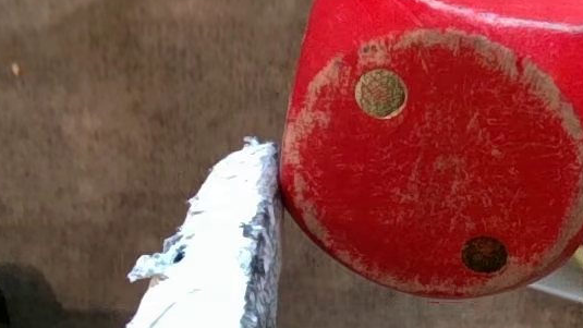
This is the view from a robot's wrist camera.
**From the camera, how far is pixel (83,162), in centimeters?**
Around 58.6 cm

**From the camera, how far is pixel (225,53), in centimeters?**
Around 56.6 cm

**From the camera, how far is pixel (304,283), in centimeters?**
Around 56.8 cm

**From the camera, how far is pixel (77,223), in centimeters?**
Around 59.0 cm

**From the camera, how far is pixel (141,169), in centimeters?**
Around 58.0 cm

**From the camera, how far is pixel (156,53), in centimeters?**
Around 57.3 cm

